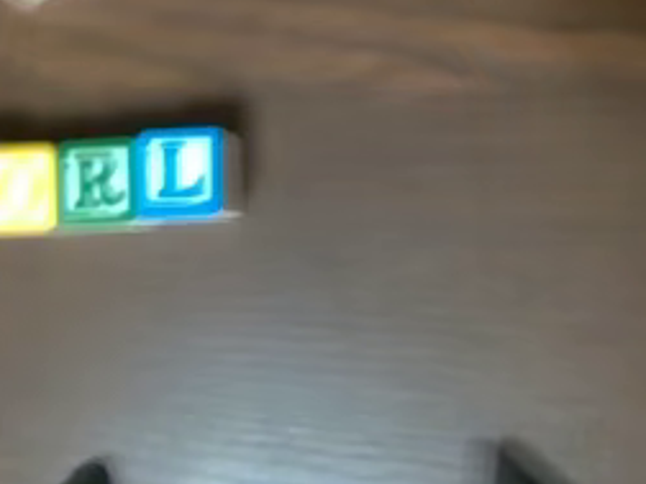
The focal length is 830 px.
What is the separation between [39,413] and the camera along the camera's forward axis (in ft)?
1.069

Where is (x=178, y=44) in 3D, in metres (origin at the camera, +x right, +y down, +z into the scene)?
(-0.056, -0.076, 0.317)

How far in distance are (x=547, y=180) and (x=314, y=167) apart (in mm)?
84

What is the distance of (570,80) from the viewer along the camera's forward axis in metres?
0.296

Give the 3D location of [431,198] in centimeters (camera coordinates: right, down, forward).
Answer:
(3.9, -1.6, 30.3)

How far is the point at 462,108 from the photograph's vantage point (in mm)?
302

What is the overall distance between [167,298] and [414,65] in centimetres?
12.7

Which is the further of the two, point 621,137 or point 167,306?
point 167,306

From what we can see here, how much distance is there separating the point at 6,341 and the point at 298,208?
13.0cm

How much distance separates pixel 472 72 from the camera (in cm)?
30.1

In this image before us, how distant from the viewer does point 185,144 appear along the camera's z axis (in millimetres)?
285

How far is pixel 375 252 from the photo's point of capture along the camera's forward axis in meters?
0.306

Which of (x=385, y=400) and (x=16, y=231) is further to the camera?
(x=16, y=231)

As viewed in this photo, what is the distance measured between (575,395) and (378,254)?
84 millimetres

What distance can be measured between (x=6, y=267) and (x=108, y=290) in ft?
0.147

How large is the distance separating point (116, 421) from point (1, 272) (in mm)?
76

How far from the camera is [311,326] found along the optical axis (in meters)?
0.310

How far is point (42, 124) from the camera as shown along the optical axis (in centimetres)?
32.5

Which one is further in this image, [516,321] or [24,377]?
[24,377]

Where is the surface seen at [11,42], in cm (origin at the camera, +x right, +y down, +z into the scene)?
(-12.6, -8.1, 32.7)

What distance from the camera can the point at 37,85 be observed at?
0.325 m
